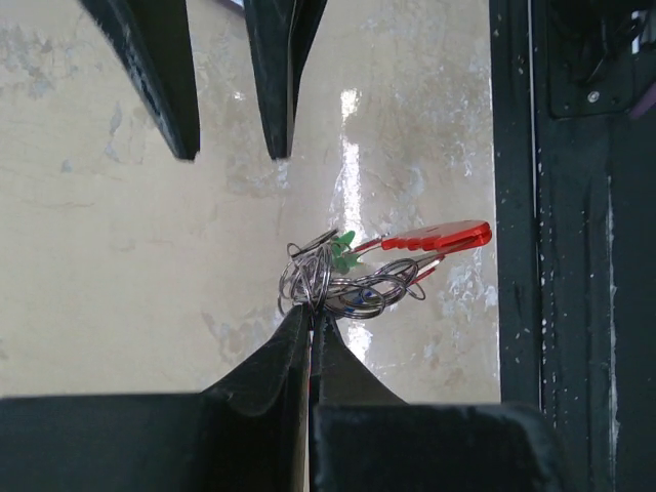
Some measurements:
Distance of the surface at (196,340) from the lens?
a: 68.7 centimeters b: 34.7 centimeters c: 48.8 centimeters d: 24.7 centimeters

c

Estimate depth: the surface at (384,210).
a: 43.2 centimeters b: 23.7 centimeters

a

Could you estimate how far the surface at (580,440) is from the camera?
a: 17.5 centimeters b: 60.3 centimeters c: 39.9 centimeters d: 26.4 centimeters

c

Tell me how far it is between the surface at (482,154) and the surface at (580,440).
a: 30.6 centimeters b: 57.5 centimeters c: 16.3 centimeters

a

how far away is the surface at (484,270) from the camera in this shot
a: 20.6 centimeters b: 41.5 centimeters c: 10.2 centimeters

b

So how far is the surface at (196,340) from the surface at (614,177)?
a: 12.5 centimeters b: 95.7 centimeters c: 48.6 centimeters d: 24.6 centimeters

c

So how far away from us is the surface at (257,404) in this picture?
a: 2.0 centimeters b: 6.8 centimeters c: 3.7 centimeters d: 1.1 centimeters

b

Estimate depth: the surface at (614,177).
a: 37.8 centimeters b: 19.8 centimeters

a

